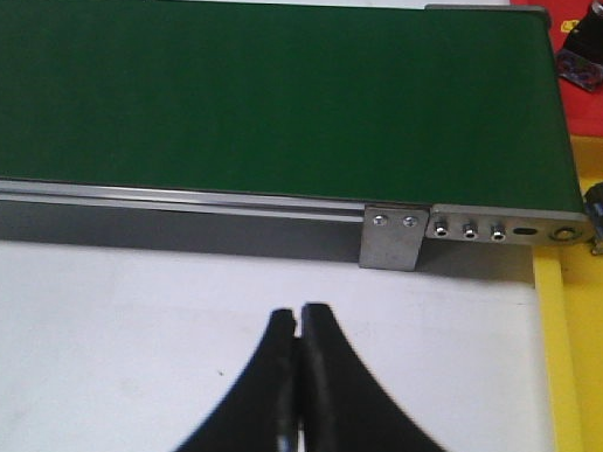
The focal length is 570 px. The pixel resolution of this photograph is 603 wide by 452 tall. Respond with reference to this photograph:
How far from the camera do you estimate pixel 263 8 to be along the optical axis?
1.193 feet

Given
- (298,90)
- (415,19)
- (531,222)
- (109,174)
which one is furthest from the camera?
(415,19)

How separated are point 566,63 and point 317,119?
202 mm

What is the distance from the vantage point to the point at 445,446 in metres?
0.295

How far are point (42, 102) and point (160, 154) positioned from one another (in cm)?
8.4

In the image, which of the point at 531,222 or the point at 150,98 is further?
the point at 150,98

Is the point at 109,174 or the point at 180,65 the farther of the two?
the point at 180,65

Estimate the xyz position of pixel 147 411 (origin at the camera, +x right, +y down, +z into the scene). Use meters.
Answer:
(-0.081, 0.098, 0.311)

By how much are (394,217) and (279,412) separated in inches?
8.69

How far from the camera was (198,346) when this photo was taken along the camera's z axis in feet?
1.073

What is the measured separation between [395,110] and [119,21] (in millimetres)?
187

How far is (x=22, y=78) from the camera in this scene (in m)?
0.341

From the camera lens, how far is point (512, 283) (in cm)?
33.7

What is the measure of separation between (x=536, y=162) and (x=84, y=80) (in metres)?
0.259

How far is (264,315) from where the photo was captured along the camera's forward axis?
0.334m

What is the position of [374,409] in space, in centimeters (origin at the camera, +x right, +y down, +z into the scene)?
(1.0, 2.4, 7.8)

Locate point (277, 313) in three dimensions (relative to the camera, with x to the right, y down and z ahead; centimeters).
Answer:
(-0.5, 1.7, 10.9)

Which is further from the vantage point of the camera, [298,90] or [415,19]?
[415,19]

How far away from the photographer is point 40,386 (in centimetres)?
32.0

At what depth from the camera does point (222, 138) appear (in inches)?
12.31

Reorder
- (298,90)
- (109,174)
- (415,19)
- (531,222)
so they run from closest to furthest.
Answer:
1. (531,222)
2. (109,174)
3. (298,90)
4. (415,19)

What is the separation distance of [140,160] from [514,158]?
0.648 feet

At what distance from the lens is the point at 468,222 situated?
0.939 feet
